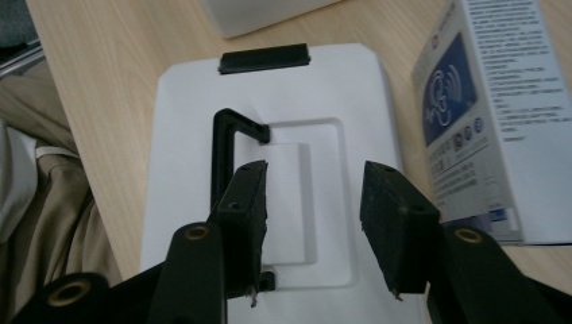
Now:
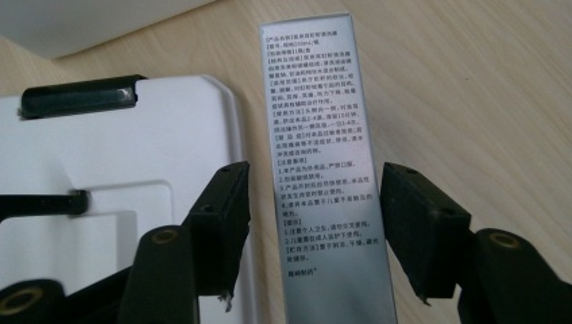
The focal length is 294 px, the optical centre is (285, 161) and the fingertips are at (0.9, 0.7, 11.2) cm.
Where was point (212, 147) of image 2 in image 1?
[373, 96]
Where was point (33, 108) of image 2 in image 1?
[228, 66]
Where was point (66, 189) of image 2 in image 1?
[259, 122]
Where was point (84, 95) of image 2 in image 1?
[268, 56]
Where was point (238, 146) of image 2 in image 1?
[390, 97]
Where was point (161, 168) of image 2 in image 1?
[332, 109]
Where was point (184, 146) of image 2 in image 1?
[350, 94]
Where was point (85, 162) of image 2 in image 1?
[271, 104]
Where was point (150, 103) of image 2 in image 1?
[320, 62]
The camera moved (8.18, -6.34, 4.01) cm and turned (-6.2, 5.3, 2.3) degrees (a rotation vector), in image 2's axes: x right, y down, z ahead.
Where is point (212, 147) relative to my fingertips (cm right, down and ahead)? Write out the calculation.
In image 1: (373, 96)
Lens distortion: small
With the camera's turn undone = (373, 96) rotated by (6.2, -5.3, -2.3) degrees = (343, 61)
Shift in x = 343 - 212 = 131 px
Pixels from centre = 343 - 285 = 58 px
Depth = (focal length * move right - pixels from centre * move ahead) / shift = (294 * 8.18 - 58 * 4.01) / 131 = (2404.92 - 232.58) / 131 = 2172.34 / 131 = 16.6 cm
Right of the camera = (x - centre x) * depth / focal length = (212 - 285) * 16.6 / 294 = -4.1 cm
Down from the camera = (y - centre y) * depth / focal length = (147 - 161) * 16.6 / 294 = -0.8 cm
From the fingertips = (right, down, depth) - fingertips = (-4.1, -0.8, 16.6) - (0.9, 0.7, 11.2) = (-5.0, -1.5, 5.4) cm
Between the fingers? no
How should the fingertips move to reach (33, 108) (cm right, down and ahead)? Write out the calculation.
In image 1: (228, 66)
Lens distortion: small
With the camera's turn undone = (228, 66) rotated by (6.2, -5.3, -2.3) degrees = (191, 30)
Shift in x = 191 - 33 = 158 px
Pixels from centre = 191 - 285 = -94 px
Depth = (focal length * move right - pixels from centre * move ahead) / shift = (294 * 8.18 - (-94) * 4.01) / 158 = (2404.92 - (-376.94)) / 158 = 2781.86 / 158 = 17.6 cm
Right of the camera: about -15.3 cm
Down from the camera: about -3.2 cm
From the fingertips = (right, down, depth) - fingertips = (-15.3, -3.2, 17.6) - (0.9, 0.7, 11.2) = (-16.2, -3.9, 6.4) cm
Between the fingers? no
